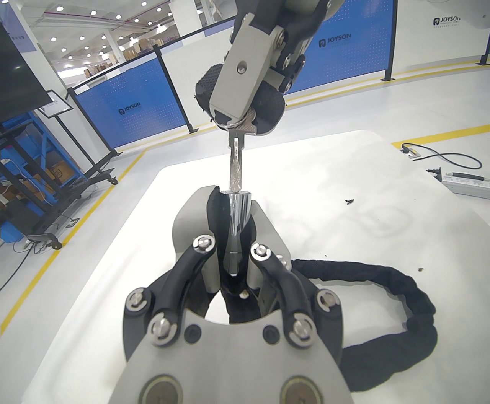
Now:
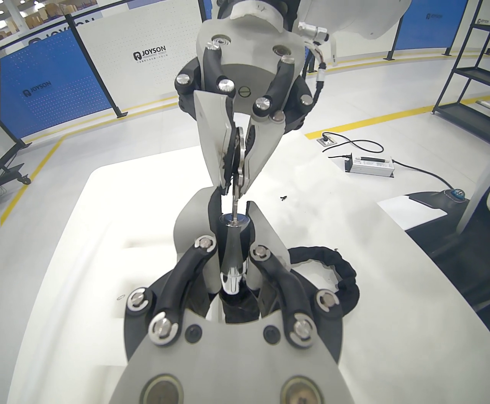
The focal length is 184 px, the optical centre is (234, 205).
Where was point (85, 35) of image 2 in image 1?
[169, 62]
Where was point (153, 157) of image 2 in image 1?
[213, 159]
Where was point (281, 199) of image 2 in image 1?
[347, 202]
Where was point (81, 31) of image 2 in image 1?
[165, 59]
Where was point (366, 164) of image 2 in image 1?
[459, 182]
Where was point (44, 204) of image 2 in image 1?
[125, 201]
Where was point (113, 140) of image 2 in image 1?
[184, 152]
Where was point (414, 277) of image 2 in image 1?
out of view
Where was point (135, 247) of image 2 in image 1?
hidden
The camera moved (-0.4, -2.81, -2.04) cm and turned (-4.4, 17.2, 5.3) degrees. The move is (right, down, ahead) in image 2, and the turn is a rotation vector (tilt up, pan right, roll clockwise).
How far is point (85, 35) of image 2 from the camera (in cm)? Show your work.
In image 1: (169, 62)
Lens distortion: too large to triangulate
Depth by eye ≈ 179.5 cm
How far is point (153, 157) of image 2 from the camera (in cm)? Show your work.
In image 1: (213, 159)
Lens distortion: small
With the camera's turn undone = (213, 159) rotated by (4.4, -17.2, -5.3) degrees = (146, 144)
Disparity in y = 144 - 157 = -13 px
Pixels from centre = 144 - 205 = -61 px
Depth = (focal length · move down - pixels from centre · move ahead) / disparity = (184 · (-2.81) - (-61) · (-2.04)) / (-13) = (-517.04 - 124.44) / (-13) = -641.48 / (-13) = 49.3 cm
